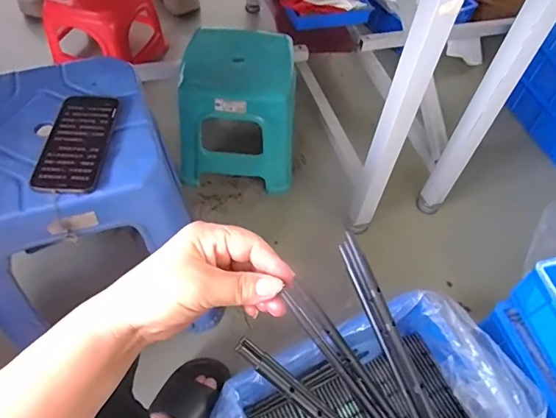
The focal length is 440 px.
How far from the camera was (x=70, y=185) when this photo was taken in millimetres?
533

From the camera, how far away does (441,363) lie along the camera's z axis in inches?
30.68

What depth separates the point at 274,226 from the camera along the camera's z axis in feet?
3.390

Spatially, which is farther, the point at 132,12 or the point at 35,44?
the point at 35,44

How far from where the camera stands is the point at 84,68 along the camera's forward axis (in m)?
0.671

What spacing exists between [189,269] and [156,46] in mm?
1173

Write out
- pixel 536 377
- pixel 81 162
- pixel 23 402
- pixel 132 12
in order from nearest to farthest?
pixel 23 402
pixel 81 162
pixel 536 377
pixel 132 12

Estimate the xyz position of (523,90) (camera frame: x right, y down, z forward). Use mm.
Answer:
(725, -351, 1300)

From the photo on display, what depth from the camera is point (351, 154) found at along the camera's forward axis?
3.556 ft

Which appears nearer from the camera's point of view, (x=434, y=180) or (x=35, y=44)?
(x=434, y=180)

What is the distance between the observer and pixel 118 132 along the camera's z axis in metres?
0.591

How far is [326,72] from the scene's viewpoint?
139.1cm

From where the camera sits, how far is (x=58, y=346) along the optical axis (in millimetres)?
294

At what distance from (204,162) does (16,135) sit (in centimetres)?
46.6

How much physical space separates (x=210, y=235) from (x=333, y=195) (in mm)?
804

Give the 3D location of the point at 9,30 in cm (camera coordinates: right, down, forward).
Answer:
(-84.8, -56.4, 139.2)

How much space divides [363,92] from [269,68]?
517 millimetres

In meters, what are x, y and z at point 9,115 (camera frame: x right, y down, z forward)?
(-0.366, -0.128, 0.601)

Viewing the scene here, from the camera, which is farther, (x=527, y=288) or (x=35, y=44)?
(x=35, y=44)

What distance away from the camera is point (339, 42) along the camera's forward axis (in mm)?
1250

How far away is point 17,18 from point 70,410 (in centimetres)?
148.8

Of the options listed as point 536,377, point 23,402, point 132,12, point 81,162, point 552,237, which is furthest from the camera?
point 132,12

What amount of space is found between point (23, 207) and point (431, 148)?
820 millimetres
